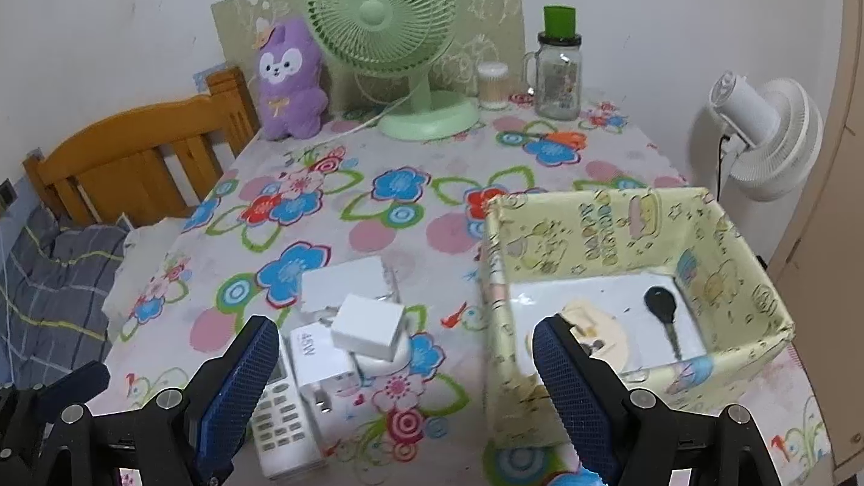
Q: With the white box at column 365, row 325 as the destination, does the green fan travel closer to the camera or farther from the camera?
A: Closer.
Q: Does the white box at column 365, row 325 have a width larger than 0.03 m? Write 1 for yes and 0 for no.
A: 1
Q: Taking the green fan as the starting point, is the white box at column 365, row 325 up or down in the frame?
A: Down.
